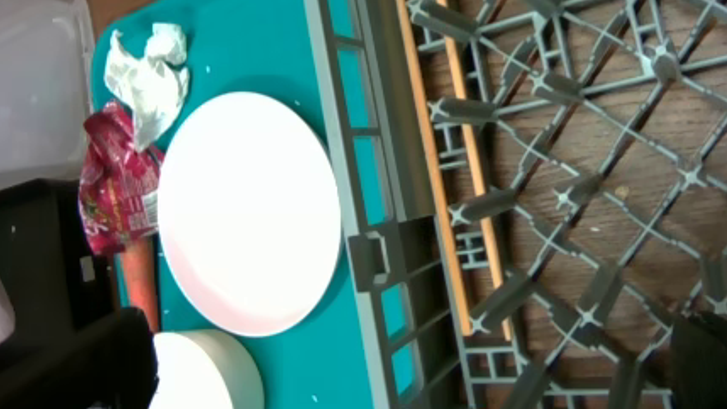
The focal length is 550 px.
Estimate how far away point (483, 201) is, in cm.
30.8
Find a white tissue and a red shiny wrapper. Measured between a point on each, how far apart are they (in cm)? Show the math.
White tissue: pixel (149, 87), depth ≈ 45.9 cm
Red shiny wrapper: pixel (119, 175), depth ≈ 48.7 cm
Offset across the image ≈ 8.6 cm
Depth offset = 48.7 - 45.9 = 2.8 cm
Straight-line distance = sqrt(offset across the image^2 + depth offset^2) = sqrt(8.6^2 + 2.8^2) = 9.0 cm
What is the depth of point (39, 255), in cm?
56.2
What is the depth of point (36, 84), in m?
0.486
